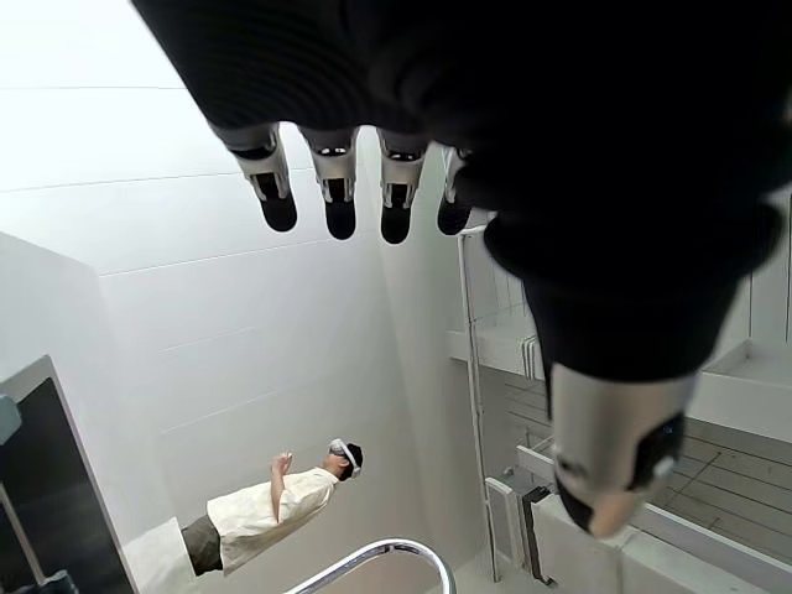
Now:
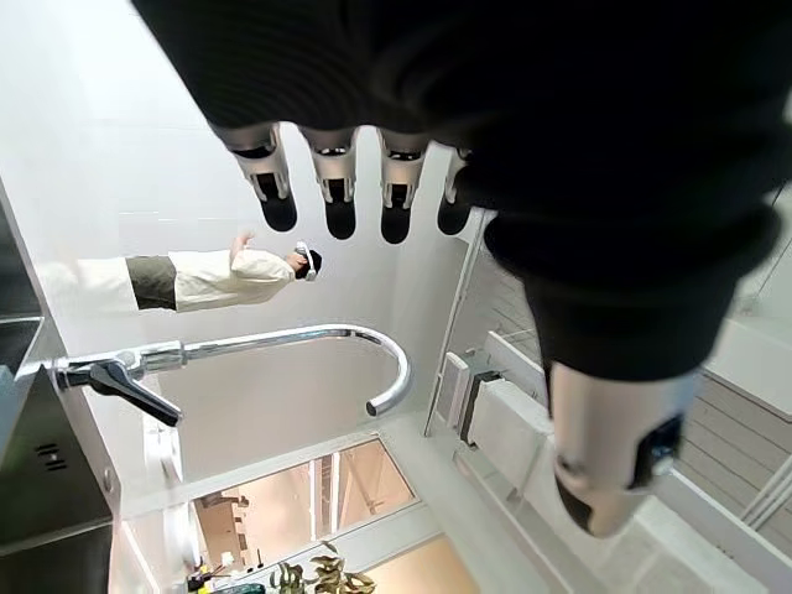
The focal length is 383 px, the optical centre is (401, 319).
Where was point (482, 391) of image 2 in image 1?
[535, 514]
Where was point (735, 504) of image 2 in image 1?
out of view
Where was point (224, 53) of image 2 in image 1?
on the gripper
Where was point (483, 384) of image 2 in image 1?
[534, 505]
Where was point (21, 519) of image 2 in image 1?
out of view
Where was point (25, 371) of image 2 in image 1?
out of view
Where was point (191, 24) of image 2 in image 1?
on the gripper
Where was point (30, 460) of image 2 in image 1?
out of view
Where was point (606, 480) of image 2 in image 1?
on the gripper
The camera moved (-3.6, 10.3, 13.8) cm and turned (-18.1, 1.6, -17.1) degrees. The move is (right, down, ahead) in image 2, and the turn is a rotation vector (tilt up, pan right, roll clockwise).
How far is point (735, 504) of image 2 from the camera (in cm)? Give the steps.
In image 1: out of view, so can't triangulate
Estimated depth ≈ 175.1 cm
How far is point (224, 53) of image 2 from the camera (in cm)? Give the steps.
In image 1: it moves with the camera, so can't triangulate
Estimated depth ≈ 6.8 cm
